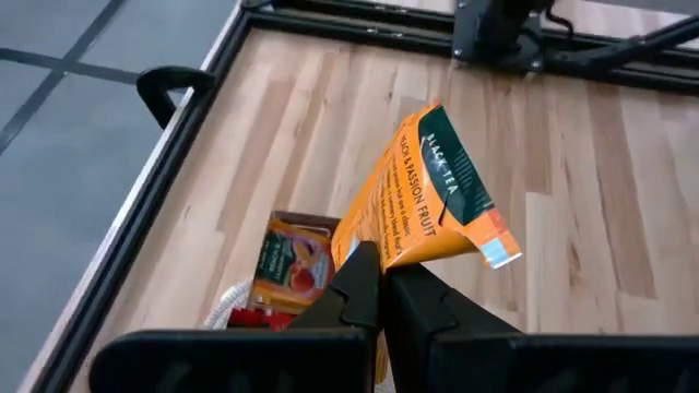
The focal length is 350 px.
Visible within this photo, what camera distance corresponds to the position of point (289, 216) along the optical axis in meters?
0.32

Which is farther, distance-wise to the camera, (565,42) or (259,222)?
(565,42)

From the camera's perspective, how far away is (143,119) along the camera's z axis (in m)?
1.50

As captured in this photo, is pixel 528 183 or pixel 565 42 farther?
pixel 565 42

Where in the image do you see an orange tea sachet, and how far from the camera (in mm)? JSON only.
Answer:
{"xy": [430, 197], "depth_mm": 87}

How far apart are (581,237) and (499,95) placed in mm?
214

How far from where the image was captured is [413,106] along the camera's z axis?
0.47 m

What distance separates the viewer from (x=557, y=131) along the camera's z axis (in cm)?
45.7

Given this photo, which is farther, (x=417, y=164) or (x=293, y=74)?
(x=293, y=74)

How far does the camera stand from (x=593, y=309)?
1.162ft

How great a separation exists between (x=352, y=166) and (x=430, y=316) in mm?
369

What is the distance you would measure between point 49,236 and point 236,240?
1296mm

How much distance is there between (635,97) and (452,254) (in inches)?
22.47

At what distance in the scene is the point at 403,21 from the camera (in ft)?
1.75

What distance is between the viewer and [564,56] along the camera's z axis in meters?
0.49

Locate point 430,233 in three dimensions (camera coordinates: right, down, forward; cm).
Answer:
(1.8, 0.8, 8.2)

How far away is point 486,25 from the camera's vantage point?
47.4cm

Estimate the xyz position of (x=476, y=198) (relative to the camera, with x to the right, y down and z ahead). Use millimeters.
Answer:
(28, 0, 80)
